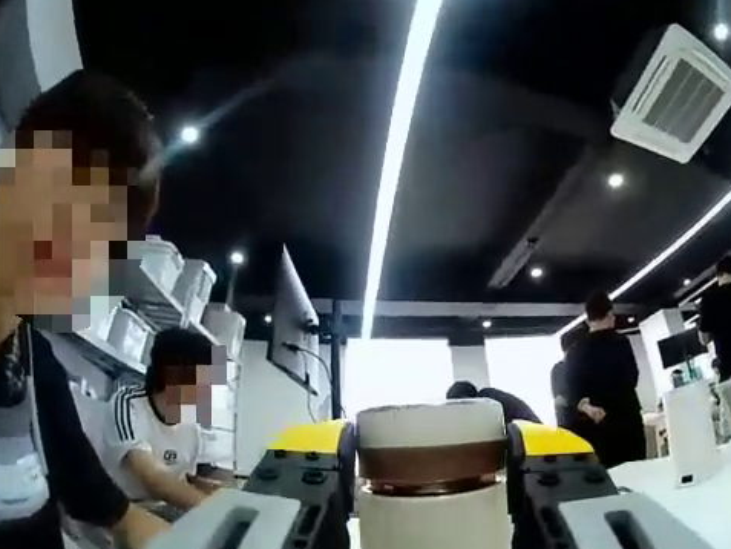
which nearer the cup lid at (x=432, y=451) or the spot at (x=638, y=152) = the cup lid at (x=432, y=451)
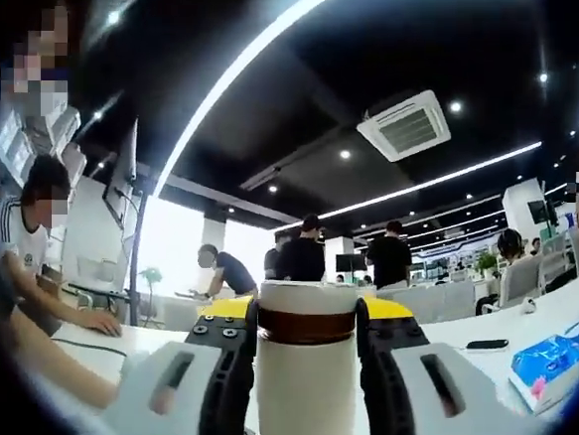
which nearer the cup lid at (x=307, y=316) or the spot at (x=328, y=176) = the cup lid at (x=307, y=316)
